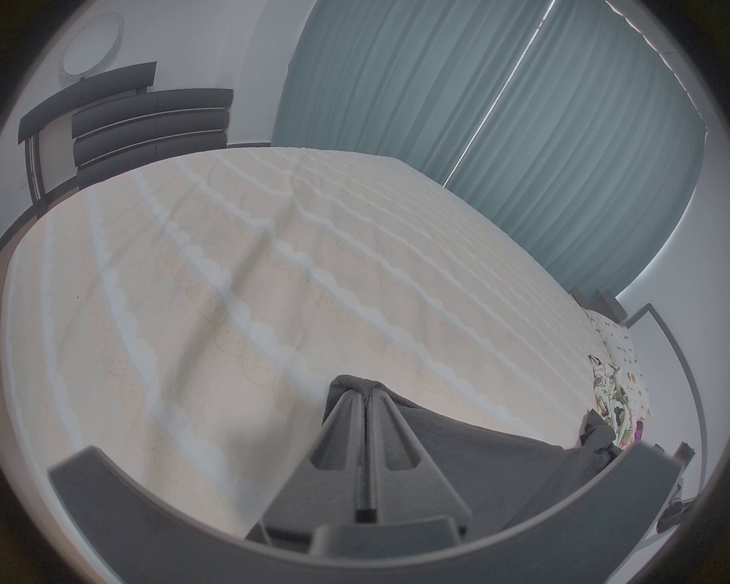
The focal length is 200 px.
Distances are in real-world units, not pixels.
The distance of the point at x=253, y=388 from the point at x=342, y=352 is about 6.6 cm.
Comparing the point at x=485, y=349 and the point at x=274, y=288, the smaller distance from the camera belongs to the point at x=274, y=288.
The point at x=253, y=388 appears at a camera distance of 10.4 cm.
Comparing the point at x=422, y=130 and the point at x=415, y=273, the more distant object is the point at x=422, y=130.
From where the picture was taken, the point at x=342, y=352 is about 14.3 cm away.
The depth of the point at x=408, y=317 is 19.4 cm.
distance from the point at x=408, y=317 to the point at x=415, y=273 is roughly 7.9 cm
